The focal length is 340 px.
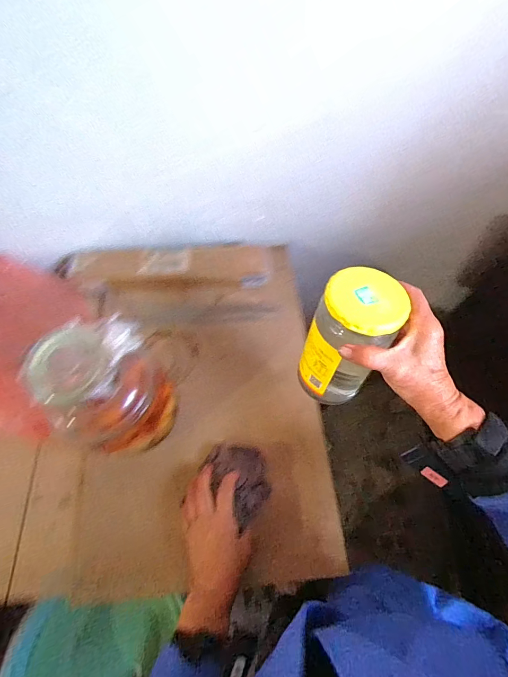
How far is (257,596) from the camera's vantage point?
16.75 inches

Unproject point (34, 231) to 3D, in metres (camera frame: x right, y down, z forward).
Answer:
(-0.418, -0.205, 0.652)

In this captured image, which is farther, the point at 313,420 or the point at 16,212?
the point at 16,212

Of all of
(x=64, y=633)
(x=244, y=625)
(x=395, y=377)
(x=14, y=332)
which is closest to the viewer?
(x=395, y=377)

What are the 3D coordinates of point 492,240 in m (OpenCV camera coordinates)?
(0.491, -0.201, 0.703)

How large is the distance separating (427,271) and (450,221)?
0.412 feet

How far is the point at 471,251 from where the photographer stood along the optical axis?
74.1 centimetres

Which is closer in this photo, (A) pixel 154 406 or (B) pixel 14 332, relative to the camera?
(A) pixel 154 406

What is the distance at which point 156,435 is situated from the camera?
49.6 cm

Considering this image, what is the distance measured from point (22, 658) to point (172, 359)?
29.96 inches

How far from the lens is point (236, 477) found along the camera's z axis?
0.491 metres

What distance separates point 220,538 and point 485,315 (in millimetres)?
733

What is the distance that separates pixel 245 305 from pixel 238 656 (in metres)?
0.513

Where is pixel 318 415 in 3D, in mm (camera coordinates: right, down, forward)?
(107, 128, 568)

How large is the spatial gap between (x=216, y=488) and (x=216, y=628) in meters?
0.149

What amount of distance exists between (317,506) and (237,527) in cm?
12.4

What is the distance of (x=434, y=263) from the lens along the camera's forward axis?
0.797 metres

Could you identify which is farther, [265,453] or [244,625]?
[265,453]

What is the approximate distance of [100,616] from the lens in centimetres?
92.2

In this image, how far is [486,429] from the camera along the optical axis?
31.4 cm

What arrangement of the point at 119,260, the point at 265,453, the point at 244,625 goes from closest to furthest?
the point at 244,625
the point at 265,453
the point at 119,260

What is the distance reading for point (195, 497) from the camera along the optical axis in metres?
0.470

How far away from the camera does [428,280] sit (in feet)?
2.696
